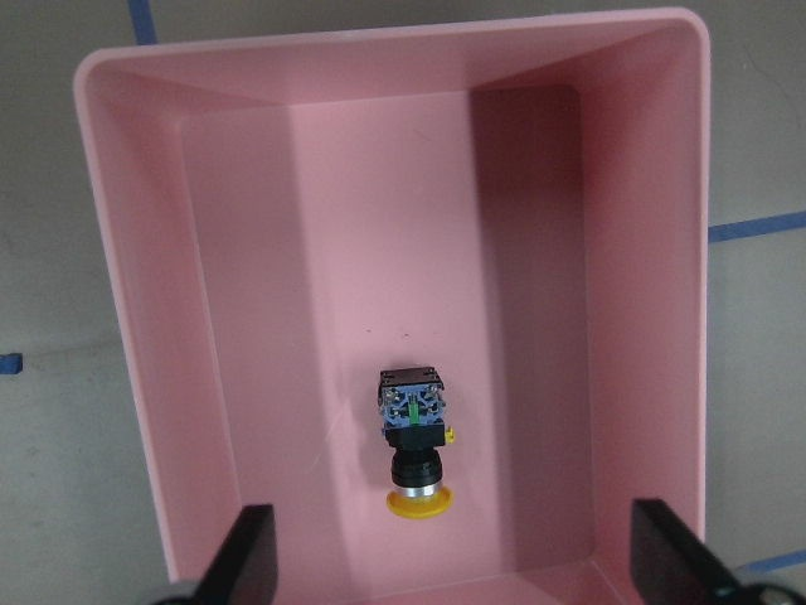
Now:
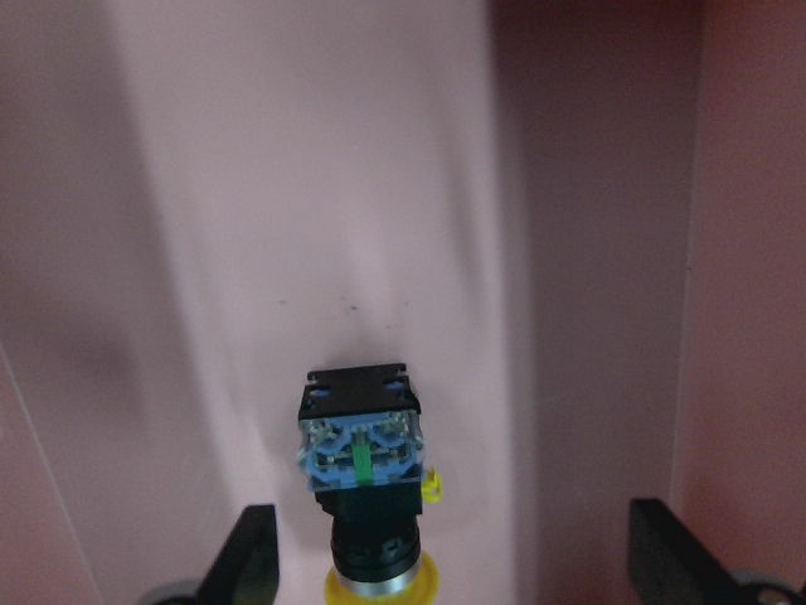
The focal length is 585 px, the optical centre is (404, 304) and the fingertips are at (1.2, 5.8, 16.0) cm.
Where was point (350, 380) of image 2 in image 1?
[405, 372]
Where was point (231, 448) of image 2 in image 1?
[334, 417]
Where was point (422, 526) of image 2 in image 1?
[443, 461]
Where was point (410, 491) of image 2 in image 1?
[439, 430]
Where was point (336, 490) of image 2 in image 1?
[399, 429]
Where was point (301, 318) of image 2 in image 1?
[379, 340]
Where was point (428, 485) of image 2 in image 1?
[448, 432]
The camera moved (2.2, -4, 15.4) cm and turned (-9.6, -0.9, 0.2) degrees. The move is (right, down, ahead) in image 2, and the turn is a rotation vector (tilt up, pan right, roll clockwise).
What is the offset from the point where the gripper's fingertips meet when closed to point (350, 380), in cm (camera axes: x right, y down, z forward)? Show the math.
Match in image 1: (405, 372)
Lens distortion: small
Corrected for the turn = (405, 372) rotated by (9.6, 0.9, -0.2) degrees = (414, 274)
Shift in y = 274 - 380 = -106 px
Pixels from centre = 274 - 304 = -30 px
Depth = (focal length * move down - pixels from centre * move ahead) / shift = (585 * (-4) - (-30) * 15.4) / (-106) = (-2340 - (-462)) / (-106) = -1878 / (-106) = 17.7 cm
Right of the camera = (x - centre x) * depth / focal length = (350 - 404) * 17.7 / 585 = -1.6 cm
Down from the camera = (y - centre y) * depth / focal length = (380 - 304) * 17.7 / 585 = 2.3 cm
From the fingertips = (right, down, depth) - fingertips = (-1.6, 2.3, 17.7) - (1.2, 5.8, 16.0) = (-2.8, -3.5, 1.7) cm
Would closing now pinch that exact spot? no
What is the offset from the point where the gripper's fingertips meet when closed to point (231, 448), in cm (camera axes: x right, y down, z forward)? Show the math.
Match in image 1: (334, 417)
Lens distortion: small
Corrected for the turn = (334, 417) rotated by (9.6, 0.9, -0.2) degrees = (345, 318)
Shift in y = 318 - 448 = -130 px
Pixels from centre = 318 - 304 = 14 px
Depth = (focal length * move down - pixels from centre * move ahead) / shift = (585 * (-4) - 14 * 15.4) / (-130) = (-2340 - 215.6) / (-130) = -2555.6 / (-130) = 19.7 cm
Right of the camera = (x - centre x) * depth / focal length = (231 - 404) * 19.7 / 585 = -5.8 cm
Down from the camera = (y - centre y) * depth / focal length = (448 - 304) * 19.7 / 585 = 4.8 cm
From the fingertips = (right, down, depth) - fingertips = (-5.8, 4.8, 19.7) - (1.2, 5.8, 16.0) = (-7.0, -1.0, 3.7) cm
Would closing now pinch that exact spot? no
